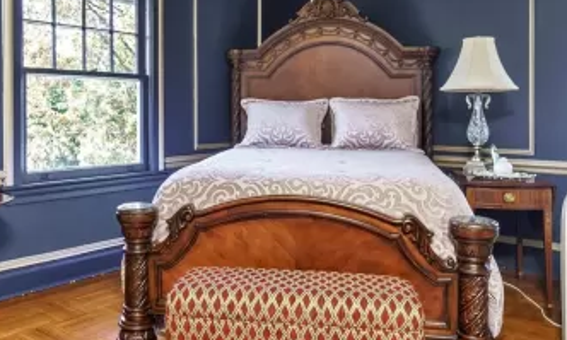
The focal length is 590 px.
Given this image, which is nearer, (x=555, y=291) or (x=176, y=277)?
(x=176, y=277)

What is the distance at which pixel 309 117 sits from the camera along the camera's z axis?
171 inches

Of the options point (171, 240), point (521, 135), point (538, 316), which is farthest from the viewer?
point (521, 135)

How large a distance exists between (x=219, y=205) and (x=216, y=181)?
12 cm

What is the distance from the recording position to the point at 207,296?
237 cm

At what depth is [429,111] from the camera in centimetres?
449

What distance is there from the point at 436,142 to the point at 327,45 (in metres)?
1.15

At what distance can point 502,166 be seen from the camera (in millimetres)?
3791

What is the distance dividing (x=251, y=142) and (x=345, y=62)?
102 centimetres

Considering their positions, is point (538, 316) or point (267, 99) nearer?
point (538, 316)

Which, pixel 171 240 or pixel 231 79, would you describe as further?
pixel 231 79

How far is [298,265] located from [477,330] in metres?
0.78

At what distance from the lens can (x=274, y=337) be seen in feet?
7.78

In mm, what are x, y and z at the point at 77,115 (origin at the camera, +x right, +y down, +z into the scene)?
(-1471, -392, 4053)

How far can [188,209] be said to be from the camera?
2.75 metres

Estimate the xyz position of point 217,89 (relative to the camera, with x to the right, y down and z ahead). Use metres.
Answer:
(-0.58, -0.70, 5.00)

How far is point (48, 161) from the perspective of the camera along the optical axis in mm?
3893

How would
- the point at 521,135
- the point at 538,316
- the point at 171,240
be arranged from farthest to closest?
1. the point at 521,135
2. the point at 538,316
3. the point at 171,240

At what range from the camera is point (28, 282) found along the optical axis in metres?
3.66

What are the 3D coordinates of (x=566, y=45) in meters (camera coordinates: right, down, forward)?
(1.93, -0.87, 4.20)

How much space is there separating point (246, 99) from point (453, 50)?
1.65 meters

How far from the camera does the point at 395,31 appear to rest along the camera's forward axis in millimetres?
4932

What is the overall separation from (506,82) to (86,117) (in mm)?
2871
